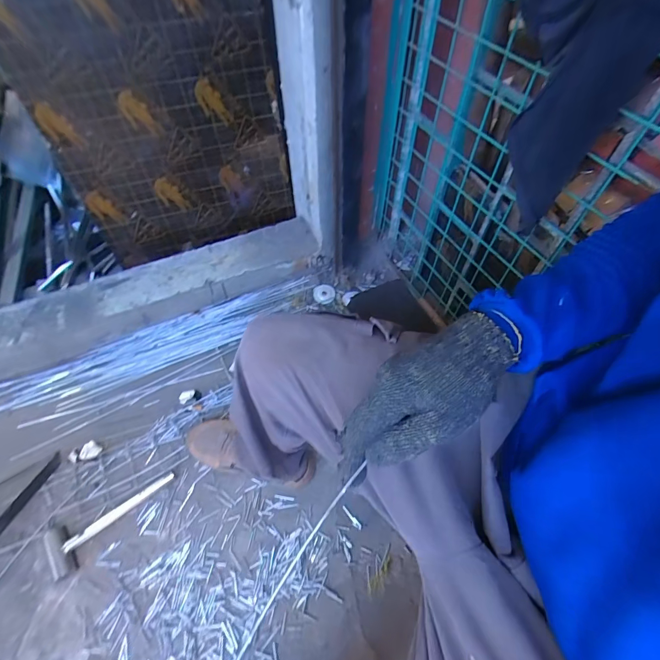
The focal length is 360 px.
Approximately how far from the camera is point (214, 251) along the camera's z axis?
3.393ft

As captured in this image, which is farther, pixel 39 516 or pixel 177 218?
pixel 177 218

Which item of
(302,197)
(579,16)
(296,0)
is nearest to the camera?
(579,16)

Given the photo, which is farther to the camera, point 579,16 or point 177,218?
point 177,218

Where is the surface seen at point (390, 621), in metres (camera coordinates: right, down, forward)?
(0.111, 0.538, 0.668)

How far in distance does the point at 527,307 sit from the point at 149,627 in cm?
83.4

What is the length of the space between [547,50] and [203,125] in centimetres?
75.7

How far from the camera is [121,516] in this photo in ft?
2.502

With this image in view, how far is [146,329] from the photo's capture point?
0.992 meters

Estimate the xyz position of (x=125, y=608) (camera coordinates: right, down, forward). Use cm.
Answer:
(-38.5, 52.5, 68.1)

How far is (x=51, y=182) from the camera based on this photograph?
141.5cm

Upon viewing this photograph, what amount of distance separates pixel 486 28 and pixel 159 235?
90.3 cm

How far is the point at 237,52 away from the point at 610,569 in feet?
3.423

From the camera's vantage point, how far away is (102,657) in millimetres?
648

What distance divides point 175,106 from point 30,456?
0.890 metres

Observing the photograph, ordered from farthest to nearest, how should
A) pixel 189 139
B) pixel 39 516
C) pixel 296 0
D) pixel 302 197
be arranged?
pixel 302 197 → pixel 189 139 → pixel 39 516 → pixel 296 0

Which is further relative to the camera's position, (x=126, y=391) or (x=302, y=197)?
(x=302, y=197)

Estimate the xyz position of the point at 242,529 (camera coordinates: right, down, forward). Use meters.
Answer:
(-0.181, 0.413, 0.749)

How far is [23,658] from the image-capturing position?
2.134 ft

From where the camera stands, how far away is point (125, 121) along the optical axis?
2.759ft

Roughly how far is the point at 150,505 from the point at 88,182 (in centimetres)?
78.9

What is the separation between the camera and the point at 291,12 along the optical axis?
2.122 feet

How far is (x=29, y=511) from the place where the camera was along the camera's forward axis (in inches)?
30.14
